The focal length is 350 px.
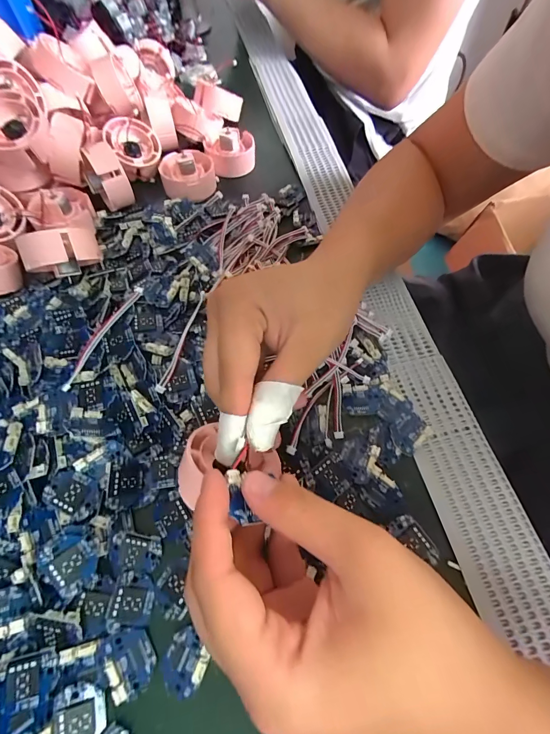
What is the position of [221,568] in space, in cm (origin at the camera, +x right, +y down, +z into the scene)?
(-1.8, 6.9, 11.9)

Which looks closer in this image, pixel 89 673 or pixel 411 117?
pixel 89 673

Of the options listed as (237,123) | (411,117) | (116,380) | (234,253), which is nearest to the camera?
(116,380)

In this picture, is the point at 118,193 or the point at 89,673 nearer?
the point at 89,673

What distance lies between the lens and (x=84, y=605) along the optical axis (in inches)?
7.33

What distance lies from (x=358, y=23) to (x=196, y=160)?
0.378m

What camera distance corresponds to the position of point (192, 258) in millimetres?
288

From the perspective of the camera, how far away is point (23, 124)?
0.286 meters

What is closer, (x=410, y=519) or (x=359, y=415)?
(x=410, y=519)

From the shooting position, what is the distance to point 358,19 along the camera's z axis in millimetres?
501

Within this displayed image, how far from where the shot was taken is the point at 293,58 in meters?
0.690

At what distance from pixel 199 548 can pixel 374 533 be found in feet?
0.209

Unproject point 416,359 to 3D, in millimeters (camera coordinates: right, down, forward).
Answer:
(108, -6, 264)

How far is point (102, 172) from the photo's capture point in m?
0.305

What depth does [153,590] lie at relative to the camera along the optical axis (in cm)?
19.4

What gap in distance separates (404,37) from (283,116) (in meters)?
0.196

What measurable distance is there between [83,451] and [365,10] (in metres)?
0.687

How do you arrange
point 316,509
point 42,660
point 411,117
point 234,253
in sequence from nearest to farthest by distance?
1. point 316,509
2. point 42,660
3. point 234,253
4. point 411,117

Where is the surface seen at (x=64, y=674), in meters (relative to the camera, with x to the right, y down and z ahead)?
(-0.107, 0.156, 0.175)

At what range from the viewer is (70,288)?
0.280 metres

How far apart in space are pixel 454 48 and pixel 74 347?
729 mm

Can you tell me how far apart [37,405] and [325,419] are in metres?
0.186

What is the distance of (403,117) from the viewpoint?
1.994 feet
